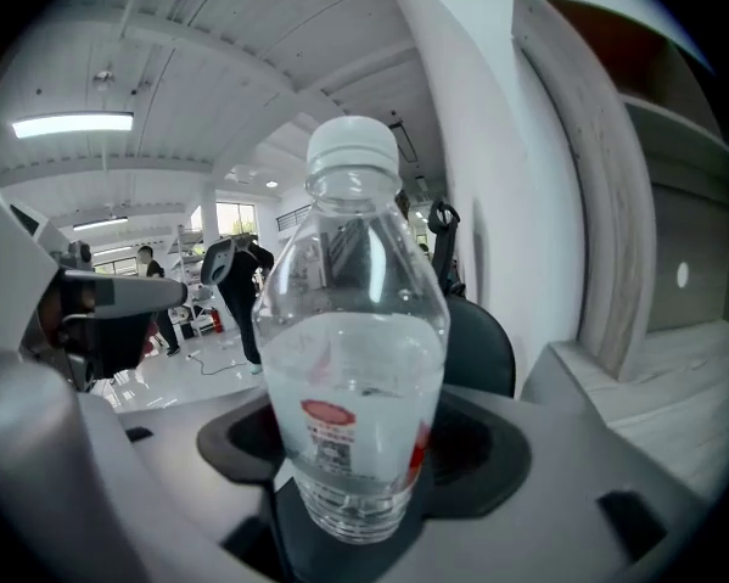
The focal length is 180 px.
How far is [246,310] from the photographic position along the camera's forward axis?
1388 mm

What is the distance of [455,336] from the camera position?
297 millimetres

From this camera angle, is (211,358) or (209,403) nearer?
(209,403)

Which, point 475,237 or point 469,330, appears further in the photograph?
point 475,237

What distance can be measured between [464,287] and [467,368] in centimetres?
183.9

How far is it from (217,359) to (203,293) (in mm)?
1770

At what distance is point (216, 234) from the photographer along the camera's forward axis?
2519 mm

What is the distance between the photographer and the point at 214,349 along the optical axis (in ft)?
6.242

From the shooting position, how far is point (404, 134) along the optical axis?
2046 mm

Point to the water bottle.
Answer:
(357, 351)

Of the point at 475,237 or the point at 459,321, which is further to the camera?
the point at 475,237

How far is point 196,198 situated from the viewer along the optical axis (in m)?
2.544

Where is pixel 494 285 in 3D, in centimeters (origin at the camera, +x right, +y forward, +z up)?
(44.6, 56.1, 2.3)

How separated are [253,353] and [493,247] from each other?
5.825 feet

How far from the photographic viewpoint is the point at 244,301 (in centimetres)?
137.4

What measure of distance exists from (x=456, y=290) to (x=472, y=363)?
1932 millimetres

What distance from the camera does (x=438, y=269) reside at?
80.9 centimetres

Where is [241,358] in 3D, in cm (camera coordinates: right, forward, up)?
(-131.1, 167.3, -71.4)
